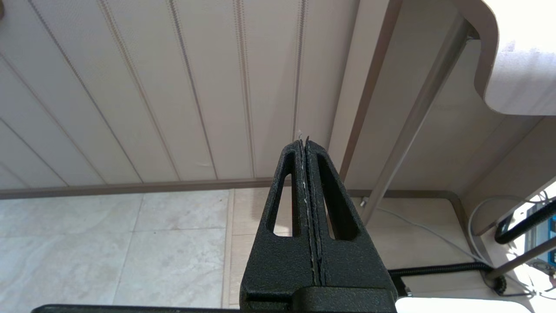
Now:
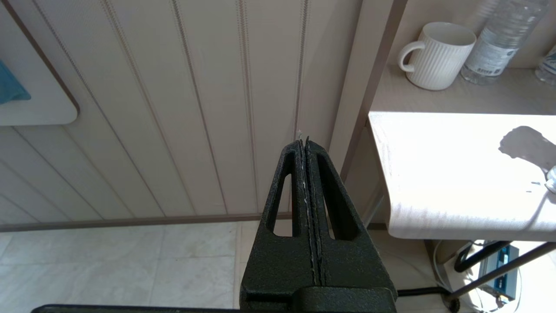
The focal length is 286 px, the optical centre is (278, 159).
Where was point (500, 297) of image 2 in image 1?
[554, 274]
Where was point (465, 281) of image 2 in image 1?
[509, 256]
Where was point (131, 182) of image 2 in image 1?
[93, 129]
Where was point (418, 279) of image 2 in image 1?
[451, 254]
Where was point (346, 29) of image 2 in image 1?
out of view
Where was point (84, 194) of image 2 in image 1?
[37, 149]
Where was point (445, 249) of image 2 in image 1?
[481, 219]
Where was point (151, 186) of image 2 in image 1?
[119, 135]
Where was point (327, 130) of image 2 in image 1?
[344, 42]
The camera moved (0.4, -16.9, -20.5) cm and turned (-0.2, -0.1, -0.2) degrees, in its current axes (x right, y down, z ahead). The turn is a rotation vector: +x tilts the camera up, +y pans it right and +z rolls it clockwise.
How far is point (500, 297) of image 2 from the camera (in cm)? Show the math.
In image 1: (554, 274)
Lens distortion: small
With the camera's turn undone = (554, 274) rotated by (0.2, 0.1, 0.2) degrees = (554, 274)
Disparity in x = 554 − 500 = 54 px
Pixels from centre = 554 − 278 = 276 px
Depth = (focal length × move right − pixels from centre × move ahead) / disparity = (286 × 0.4 − 276 × (-20.5)) / 54 = (114.4 − (-5658)) / 54 = 5772.4 / 54 = 106.9 cm
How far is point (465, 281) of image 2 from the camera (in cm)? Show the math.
In image 1: (509, 256)
Lens distortion: small
With the camera's turn undone = (509, 256) rotated by (0.2, 0.1, 0.2) degrees = (509, 256)
Disparity in x = 509 − 465 = 44 px
Pixels from centre = 509 − 278 = 231 px
Depth = (focal length × move right − pixels from centre × move ahead) / disparity = (286 × 0.4 − 231 × (-20.5)) / 44 = (114.4 − (-4735.5)) / 44 = 4849.9 / 44 = 110.2 cm
